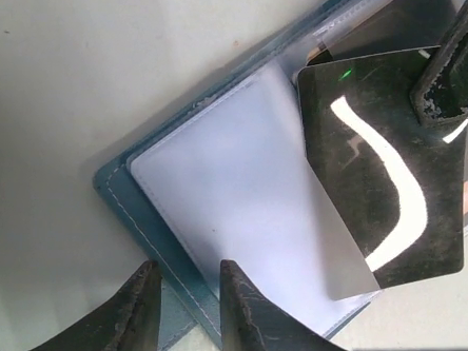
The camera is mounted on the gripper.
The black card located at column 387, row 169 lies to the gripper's right.
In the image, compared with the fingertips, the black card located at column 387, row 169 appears higher.
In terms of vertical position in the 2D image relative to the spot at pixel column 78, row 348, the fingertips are further up.
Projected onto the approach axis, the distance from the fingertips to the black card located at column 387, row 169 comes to 0.030m.
